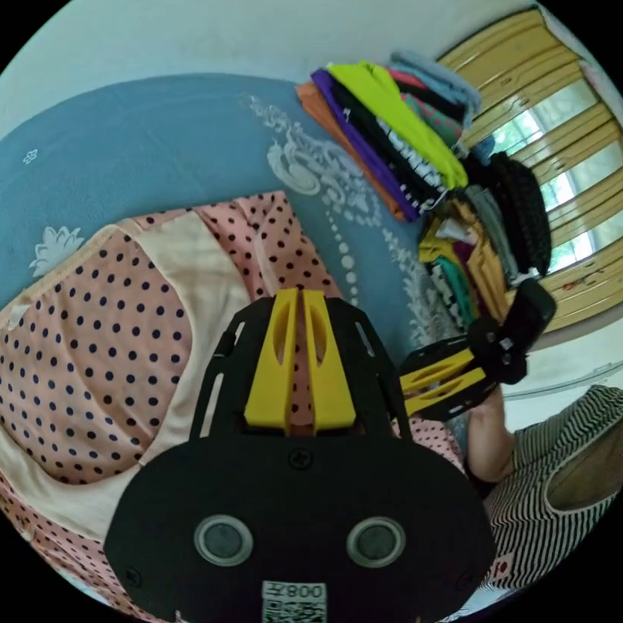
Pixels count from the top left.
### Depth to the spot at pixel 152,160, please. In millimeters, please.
183

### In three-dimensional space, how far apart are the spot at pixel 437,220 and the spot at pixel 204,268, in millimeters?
686

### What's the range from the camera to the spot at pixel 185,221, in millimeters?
185

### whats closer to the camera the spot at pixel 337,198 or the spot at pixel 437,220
spot at pixel 337,198

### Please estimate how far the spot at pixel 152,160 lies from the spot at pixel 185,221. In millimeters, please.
130

